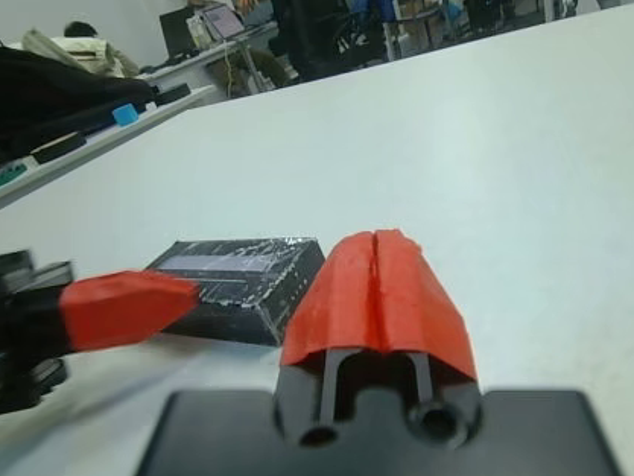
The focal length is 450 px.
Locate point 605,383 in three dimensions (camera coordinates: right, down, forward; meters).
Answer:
(0.090, 0.045, 0.129)

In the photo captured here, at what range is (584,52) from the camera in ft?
1.49

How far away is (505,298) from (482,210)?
3.32 inches

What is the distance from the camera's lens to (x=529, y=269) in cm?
19.1

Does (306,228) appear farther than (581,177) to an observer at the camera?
Yes

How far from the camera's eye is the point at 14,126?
123.7cm

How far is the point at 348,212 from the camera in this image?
0.32m

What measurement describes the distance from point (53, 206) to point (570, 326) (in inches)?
26.69

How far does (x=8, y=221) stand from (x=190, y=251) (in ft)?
1.71

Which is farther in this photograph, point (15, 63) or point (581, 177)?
point (15, 63)

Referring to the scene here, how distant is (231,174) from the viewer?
0.50 metres

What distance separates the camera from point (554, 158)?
0.913ft

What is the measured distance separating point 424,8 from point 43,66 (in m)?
3.09

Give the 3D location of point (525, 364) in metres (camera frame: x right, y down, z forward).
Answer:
(0.072, 0.044, 0.147)

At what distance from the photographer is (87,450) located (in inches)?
7.73

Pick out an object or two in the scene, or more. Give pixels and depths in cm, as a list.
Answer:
- lid (237, 283): 22.6 cm
- black bag (25, 90): 125.1 cm

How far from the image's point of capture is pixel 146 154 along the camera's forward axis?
769mm
